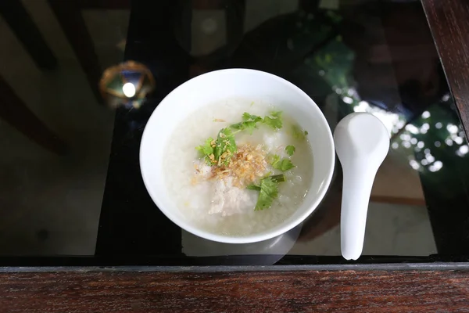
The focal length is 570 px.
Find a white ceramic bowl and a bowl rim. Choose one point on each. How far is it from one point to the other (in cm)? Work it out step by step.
White ceramic bowl: at (224, 91), depth ≈ 54.1 cm
Bowl rim: at (254, 235), depth ≈ 44.7 cm
Difference across the image ≈ 12.7 cm
Depth difference = 54.1 - 44.7 = 9.4 cm
Total distance = √(difference across the image² + depth difference²) = √(12.7² + 9.4²) = 15.8 cm
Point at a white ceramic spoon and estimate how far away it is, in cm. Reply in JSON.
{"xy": [357, 174], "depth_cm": 51.0}
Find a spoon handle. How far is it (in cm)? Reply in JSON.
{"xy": [355, 208], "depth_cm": 49.5}
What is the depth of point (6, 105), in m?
0.596
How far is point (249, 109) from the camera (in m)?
0.547
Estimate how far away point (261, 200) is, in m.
0.495
